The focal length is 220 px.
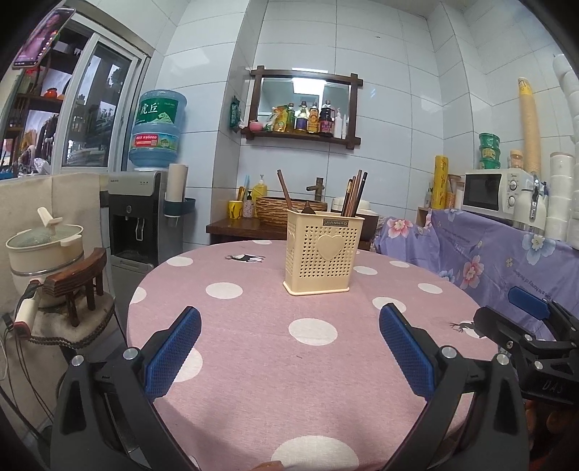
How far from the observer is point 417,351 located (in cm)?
6.8

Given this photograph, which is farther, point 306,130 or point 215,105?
point 306,130

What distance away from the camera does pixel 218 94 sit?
0.926 meters

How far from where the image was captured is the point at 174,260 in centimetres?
51.2

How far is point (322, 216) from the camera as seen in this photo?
38.4 centimetres

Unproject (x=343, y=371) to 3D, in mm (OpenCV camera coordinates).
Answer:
(62, 149, 223)

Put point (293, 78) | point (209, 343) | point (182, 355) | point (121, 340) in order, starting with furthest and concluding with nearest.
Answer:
point (293, 78) → point (121, 340) → point (209, 343) → point (182, 355)

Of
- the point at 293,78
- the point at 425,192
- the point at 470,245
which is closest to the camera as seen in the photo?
the point at 470,245

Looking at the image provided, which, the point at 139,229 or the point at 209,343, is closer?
the point at 209,343

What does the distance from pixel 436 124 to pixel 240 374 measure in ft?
6.112

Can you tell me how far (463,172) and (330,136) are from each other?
35.95 inches

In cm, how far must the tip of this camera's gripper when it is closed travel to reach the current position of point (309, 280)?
29.0

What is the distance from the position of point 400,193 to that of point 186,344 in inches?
61.93

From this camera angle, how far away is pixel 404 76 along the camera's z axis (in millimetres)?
1154

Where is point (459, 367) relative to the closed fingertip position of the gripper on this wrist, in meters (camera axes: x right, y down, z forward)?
(0.060, 0.009, -0.079)

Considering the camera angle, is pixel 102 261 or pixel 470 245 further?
pixel 470 245

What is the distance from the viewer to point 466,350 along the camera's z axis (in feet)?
0.763

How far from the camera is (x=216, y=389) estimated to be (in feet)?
0.586

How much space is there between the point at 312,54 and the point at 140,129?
50.09 inches

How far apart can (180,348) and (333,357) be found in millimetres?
217

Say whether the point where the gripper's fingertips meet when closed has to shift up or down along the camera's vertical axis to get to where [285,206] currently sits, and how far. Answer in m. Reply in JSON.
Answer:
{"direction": "up", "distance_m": 0.203}

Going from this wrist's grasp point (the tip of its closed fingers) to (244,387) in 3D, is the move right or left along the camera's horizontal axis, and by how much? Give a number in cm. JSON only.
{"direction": "left", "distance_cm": 4.6}

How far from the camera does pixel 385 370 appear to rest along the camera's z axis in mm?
220

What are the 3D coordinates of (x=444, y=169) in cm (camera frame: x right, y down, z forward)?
(98.3, -47.0, 110.2)

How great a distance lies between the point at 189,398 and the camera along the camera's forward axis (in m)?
0.158

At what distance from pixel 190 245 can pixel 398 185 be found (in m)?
1.373

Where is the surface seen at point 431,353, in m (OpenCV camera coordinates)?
(0.054, 0.042, 0.064)
